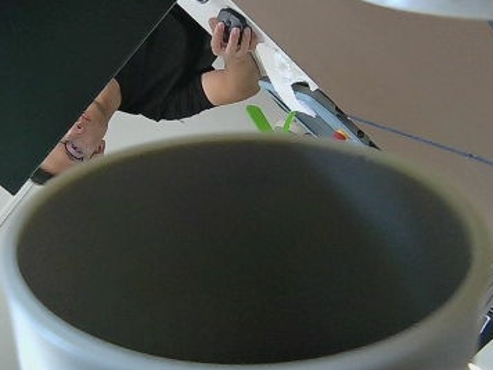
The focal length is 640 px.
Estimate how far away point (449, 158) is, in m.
0.757
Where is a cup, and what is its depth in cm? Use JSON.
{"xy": [236, 298], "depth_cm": 15.3}
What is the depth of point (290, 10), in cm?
68.4
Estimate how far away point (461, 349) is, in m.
0.102
